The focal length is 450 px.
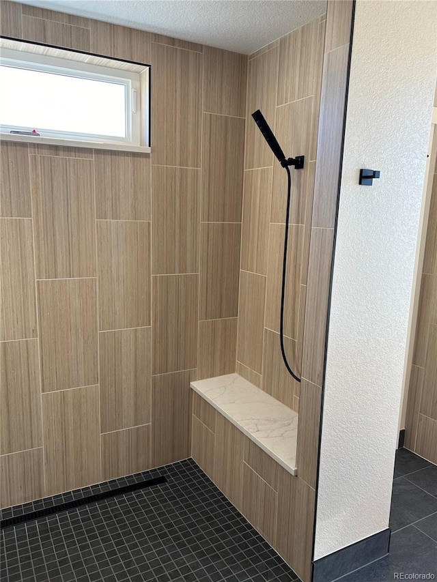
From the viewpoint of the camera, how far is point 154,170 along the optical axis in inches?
91.4

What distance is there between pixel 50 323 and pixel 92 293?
0.25 metres

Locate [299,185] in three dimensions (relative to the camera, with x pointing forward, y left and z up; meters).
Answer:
(2.13, -0.39, 0.50)

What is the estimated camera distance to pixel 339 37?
1.51 m

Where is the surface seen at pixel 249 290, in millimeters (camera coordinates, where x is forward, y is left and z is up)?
(2584, -180, 4)

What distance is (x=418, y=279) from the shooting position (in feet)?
8.68

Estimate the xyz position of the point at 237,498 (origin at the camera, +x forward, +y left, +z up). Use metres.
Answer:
(2.25, -0.09, -1.05)

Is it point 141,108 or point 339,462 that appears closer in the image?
point 339,462

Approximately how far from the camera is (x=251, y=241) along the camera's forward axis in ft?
8.34

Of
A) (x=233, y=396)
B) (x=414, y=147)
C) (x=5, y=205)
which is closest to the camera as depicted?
(x=414, y=147)

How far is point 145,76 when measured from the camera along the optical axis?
2264 mm

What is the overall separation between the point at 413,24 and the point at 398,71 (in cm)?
17

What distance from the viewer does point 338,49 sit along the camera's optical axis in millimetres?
1522

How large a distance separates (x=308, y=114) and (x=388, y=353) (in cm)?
114

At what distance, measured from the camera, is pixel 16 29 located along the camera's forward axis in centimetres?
194

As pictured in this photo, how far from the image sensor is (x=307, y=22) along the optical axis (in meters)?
2.03

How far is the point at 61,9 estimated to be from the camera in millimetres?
1968

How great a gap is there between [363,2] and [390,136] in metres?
0.45

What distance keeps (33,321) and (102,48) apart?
1.33m

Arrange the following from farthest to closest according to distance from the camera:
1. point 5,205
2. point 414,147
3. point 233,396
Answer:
point 233,396
point 5,205
point 414,147

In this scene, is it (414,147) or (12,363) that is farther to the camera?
(12,363)

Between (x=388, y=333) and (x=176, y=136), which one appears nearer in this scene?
(x=388, y=333)

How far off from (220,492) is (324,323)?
1.27 meters
